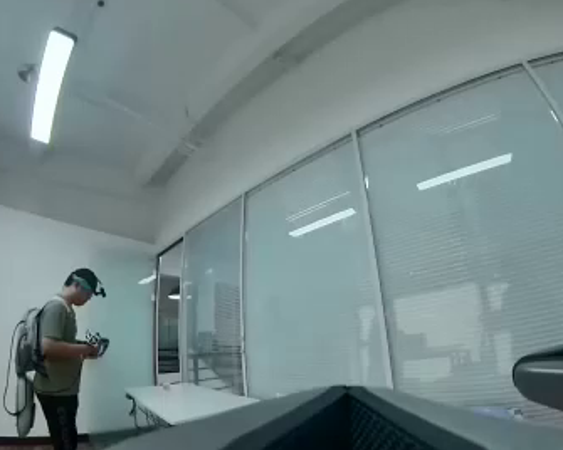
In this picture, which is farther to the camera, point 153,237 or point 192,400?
point 153,237

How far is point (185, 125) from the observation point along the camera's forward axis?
270.4 cm

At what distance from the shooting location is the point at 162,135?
2.925 metres

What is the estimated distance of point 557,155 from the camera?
702mm

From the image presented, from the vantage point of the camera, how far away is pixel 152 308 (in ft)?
10.249

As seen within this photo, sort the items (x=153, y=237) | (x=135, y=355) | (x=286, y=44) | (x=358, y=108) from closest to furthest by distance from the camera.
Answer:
1. (x=358, y=108)
2. (x=286, y=44)
3. (x=135, y=355)
4. (x=153, y=237)

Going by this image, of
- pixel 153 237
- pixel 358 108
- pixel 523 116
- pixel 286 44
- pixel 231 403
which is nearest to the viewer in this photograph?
pixel 523 116

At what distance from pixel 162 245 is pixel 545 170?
3.731 m

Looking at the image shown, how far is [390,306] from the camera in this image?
107.3 cm

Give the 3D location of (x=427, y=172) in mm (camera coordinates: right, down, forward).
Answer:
(718, -289, 1137)

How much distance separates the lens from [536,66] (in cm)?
82.7

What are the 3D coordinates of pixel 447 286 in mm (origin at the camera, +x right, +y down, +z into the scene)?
(709, 255, 914)

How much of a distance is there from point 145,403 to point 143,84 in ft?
8.863

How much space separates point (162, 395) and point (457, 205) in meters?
2.261

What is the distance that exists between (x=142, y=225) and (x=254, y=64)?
8.200 feet

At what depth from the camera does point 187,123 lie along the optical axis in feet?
8.806

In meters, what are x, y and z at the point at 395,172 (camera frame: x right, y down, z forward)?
(0.598, -0.300, 1.267)

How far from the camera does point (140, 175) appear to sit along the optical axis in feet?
11.172

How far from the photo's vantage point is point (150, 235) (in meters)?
3.475

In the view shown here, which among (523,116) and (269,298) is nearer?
(523,116)

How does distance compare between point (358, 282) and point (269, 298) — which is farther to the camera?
point (269, 298)

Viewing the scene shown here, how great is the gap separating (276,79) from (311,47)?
47.7cm

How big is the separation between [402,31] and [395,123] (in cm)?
90.8
